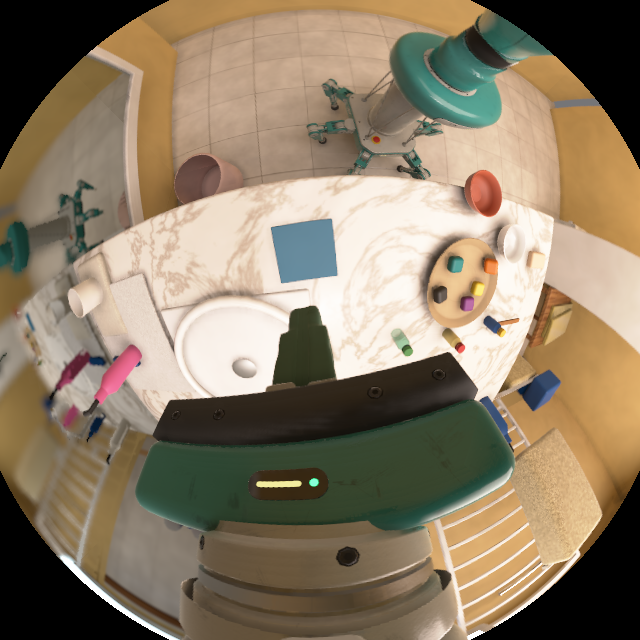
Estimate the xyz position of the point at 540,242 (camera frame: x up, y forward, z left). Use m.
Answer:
(0.234, 0.363, -0.666)

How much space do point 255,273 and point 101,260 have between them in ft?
1.413

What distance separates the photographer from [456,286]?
1.373 feet

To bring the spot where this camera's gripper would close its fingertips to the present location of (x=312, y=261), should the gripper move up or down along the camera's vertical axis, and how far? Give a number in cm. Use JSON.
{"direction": "up", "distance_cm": 10.7}

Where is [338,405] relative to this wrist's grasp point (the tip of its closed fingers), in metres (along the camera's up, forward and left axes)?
(-0.025, -0.096, -0.015)

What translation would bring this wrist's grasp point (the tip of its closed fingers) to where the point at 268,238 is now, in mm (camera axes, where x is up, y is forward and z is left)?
(147, 207, 84)

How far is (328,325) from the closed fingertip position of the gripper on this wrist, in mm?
306

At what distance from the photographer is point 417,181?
314mm

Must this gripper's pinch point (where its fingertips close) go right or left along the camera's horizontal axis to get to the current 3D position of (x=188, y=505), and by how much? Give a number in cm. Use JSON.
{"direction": "left", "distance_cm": 2.4}

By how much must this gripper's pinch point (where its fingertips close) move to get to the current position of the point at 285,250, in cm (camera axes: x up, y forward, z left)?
(12.5, 21.5, 5.3)

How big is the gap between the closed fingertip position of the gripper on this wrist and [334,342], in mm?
334

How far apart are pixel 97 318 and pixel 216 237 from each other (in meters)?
0.481

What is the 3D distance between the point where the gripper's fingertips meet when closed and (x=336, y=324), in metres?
0.307

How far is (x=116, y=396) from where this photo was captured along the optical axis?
0.455m

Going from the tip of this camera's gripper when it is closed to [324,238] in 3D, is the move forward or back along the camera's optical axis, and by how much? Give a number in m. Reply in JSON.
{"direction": "forward", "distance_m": 0.209}

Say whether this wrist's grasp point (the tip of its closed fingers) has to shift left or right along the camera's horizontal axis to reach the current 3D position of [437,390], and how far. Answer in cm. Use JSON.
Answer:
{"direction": "right", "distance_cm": 4.3}

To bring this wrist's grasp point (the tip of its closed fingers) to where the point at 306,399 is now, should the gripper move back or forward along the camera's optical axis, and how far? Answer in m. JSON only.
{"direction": "back", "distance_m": 0.092}

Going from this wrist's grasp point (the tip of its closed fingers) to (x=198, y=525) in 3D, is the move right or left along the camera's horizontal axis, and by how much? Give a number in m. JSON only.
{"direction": "left", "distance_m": 0.021}

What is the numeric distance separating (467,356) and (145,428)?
1175mm

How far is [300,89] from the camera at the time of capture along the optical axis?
72.1 cm
